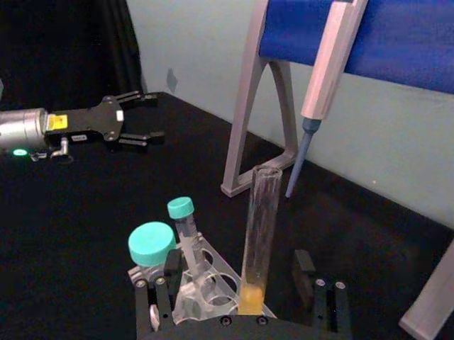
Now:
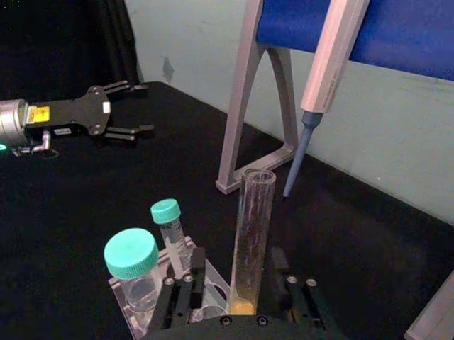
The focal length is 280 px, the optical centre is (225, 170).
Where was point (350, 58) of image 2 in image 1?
[345, 70]
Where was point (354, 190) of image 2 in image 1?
[352, 193]
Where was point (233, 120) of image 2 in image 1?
[237, 128]
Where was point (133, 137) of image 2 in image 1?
[144, 143]
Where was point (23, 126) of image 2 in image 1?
[43, 133]
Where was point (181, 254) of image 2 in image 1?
[194, 247]
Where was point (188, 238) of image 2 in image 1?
[200, 233]
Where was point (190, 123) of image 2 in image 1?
[195, 131]
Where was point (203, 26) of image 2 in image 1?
[207, 40]
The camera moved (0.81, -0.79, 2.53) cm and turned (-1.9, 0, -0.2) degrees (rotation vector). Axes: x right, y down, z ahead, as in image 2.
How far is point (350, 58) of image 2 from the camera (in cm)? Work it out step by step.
Same point in image 1: (345, 70)
Lens distortion: small
Without the rotation = (345, 70) rotated by (1.9, 0, 0.2) degrees = (347, 60)
Shift in x = 347 − 350 = -3 px, too small to triangulate
Depth ≈ 23.8 cm
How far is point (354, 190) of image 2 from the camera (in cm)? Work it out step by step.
Same point in image 1: (352, 193)
Lens distortion: small
Without the rotation = (352, 193) rotated by (1.9, 0, 0.2) degrees = (352, 184)
Shift in y = 184 − 190 = -6 px, too small to triangulate
Depth ≈ 40.2 cm
